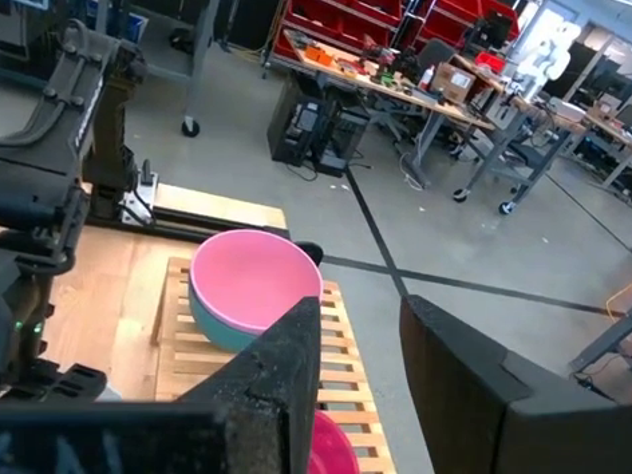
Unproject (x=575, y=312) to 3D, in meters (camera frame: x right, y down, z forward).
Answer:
(1.904, 0.556, 3.150)

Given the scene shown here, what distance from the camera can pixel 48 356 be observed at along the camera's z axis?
587 millimetres

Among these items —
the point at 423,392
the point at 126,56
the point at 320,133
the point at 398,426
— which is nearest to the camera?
the point at 423,392

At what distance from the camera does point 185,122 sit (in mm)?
3097

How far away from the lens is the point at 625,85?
5.33 metres

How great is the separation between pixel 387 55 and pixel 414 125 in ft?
4.36

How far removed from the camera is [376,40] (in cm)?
473.1

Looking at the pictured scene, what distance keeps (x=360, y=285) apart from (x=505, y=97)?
2227mm

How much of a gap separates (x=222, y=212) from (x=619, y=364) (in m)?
2.82

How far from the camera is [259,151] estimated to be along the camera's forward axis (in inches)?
130.39

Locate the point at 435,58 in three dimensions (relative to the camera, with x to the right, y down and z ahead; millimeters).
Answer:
(1009, -1505, 3633)

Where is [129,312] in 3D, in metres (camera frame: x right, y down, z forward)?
(-0.301, 0.122, 0.694)

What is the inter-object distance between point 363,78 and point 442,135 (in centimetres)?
192.8

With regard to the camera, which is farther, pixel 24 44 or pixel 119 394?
pixel 24 44

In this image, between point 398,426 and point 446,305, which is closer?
point 398,426

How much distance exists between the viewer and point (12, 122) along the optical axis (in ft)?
7.92

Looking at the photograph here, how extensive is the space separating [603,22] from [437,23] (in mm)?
2136

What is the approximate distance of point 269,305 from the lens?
0.51m

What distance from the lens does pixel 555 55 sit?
329.5cm

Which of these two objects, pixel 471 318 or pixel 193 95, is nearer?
pixel 471 318

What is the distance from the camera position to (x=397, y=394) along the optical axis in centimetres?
192.6

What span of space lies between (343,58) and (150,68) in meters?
1.45

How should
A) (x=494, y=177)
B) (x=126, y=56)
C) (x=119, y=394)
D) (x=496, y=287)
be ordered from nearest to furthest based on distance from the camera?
(x=126, y=56) → (x=119, y=394) → (x=496, y=287) → (x=494, y=177)
